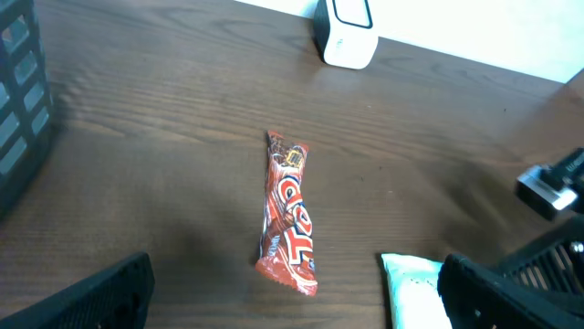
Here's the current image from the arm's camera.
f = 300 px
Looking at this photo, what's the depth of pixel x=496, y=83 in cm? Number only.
69.7

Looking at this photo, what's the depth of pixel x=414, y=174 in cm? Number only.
39.5

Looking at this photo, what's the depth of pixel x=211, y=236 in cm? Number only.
25.8

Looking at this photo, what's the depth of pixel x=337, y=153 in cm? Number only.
37.2

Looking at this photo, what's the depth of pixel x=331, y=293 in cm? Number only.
26.1

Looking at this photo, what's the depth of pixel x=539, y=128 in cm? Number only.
61.5

